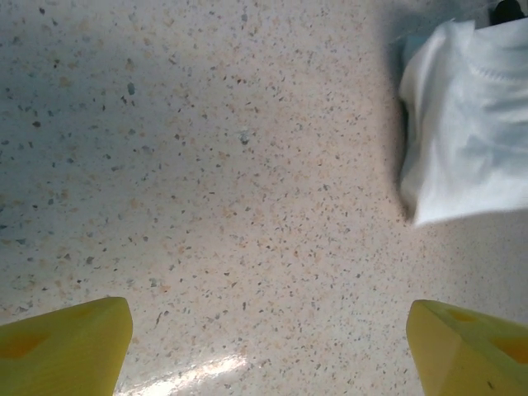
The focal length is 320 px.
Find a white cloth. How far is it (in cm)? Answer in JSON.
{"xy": [464, 86], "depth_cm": 24.7}
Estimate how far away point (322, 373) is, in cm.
21.2
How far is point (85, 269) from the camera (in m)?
0.130
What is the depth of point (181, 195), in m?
0.157
